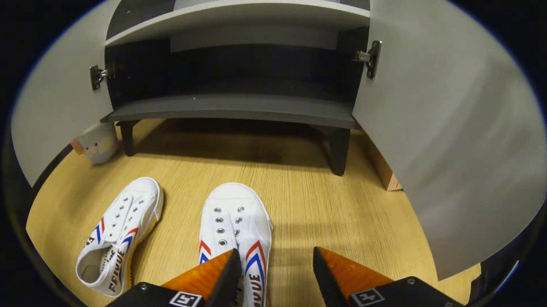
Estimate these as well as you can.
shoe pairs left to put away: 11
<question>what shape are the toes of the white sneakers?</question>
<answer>Rounded</answer>
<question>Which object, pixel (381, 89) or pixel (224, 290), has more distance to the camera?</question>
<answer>pixel (381, 89)</answer>
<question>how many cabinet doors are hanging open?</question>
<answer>Two cabinet doors are open.</answer>
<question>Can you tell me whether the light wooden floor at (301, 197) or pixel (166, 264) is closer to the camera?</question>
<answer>pixel (166, 264)</answer>
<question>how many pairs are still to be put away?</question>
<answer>11 pairs</answer>
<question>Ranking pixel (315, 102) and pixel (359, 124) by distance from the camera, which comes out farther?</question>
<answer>pixel (315, 102)</answer>
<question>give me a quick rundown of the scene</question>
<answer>A low cabinet with a dark interior stands on a light wood-look floor with its doors open and nothing visible on its shelf. A pair of white sneakers with red and blue stripes sits in front of it. The gripper's orange and black fingers reach in from the bottom edge.</answer>
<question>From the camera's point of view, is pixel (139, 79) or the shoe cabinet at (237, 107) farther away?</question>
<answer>pixel (139, 79)</answer>
